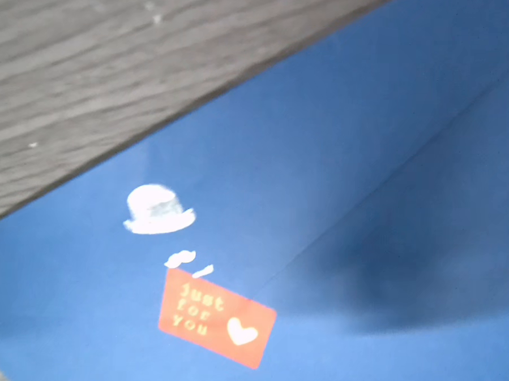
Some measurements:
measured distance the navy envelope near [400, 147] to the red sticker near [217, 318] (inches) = 3.1
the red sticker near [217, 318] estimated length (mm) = 37
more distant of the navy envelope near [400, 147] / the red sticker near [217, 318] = red sticker
